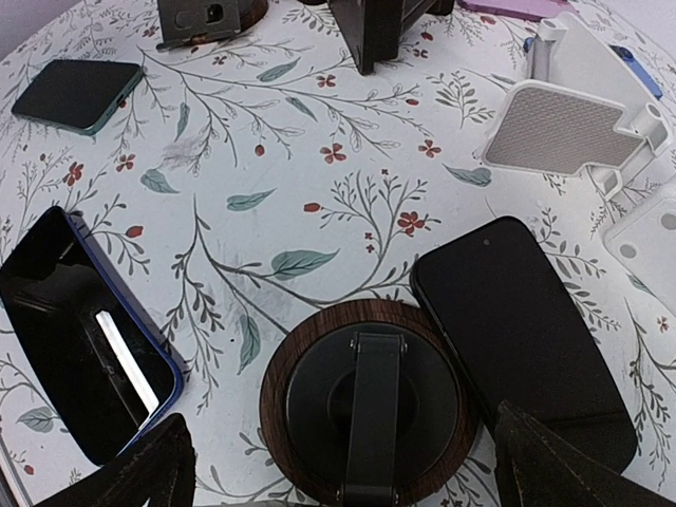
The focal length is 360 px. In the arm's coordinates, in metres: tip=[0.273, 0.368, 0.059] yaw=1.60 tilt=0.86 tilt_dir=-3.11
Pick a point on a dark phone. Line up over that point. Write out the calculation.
Dark phone: at (505, 314)
Going straight down, the gripper lands at: (344, 430)
Gap right in the picture ≈ 0.073 m
Gap up in the picture ≈ 0.043 m
Picture right, in the arm's axes = (cos(yaw), sin(yaw)) = (cos(1.60), sin(1.60)) = (-0.029, 1.000)
Picture up, in the arm's axes = (-sin(yaw), cos(yaw)) = (-1.000, -0.029)
Move = gap right × picture right + gap up × picture up = 0.073 × (-0.029, 1.000) + 0.043 × (-1.000, -0.029) = (-0.045, 0.072) m
New position = tip + move = (0.273, 0.368) + (-0.045, 0.072) = (0.228, 0.440) m
Distance to move = √((-0.045)² + 0.072²) = 0.085 m
Lined up before moving (within 0.02 m)? 0.085 ≥ 0.02, so no
